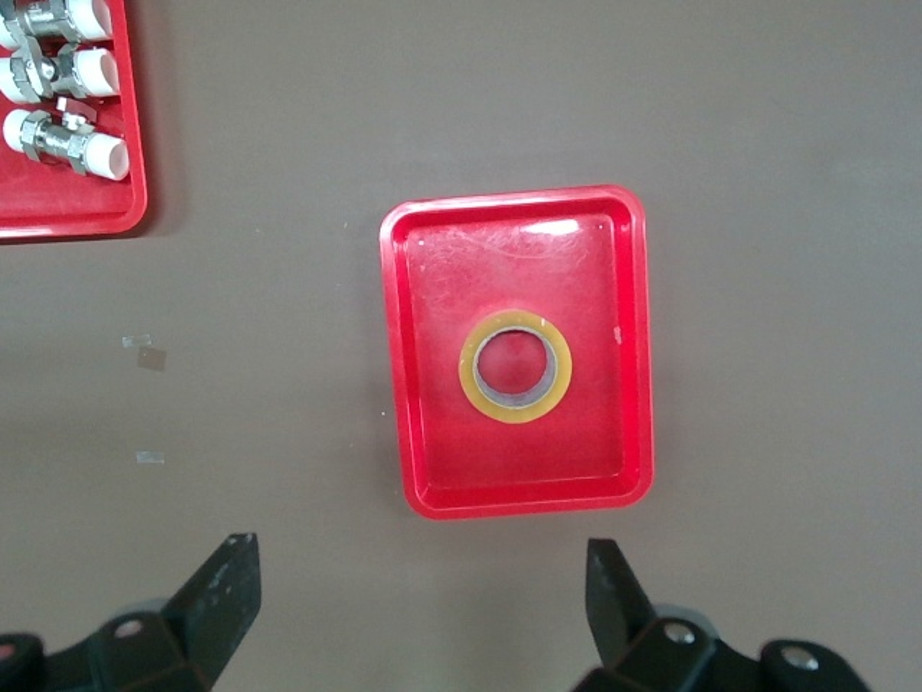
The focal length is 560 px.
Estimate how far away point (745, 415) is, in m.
0.606
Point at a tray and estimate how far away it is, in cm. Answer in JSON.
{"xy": [440, 440], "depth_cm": 61.6}
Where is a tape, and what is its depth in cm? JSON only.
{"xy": [467, 366], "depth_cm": 55.9}
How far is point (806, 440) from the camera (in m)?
0.609
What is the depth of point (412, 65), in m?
0.563
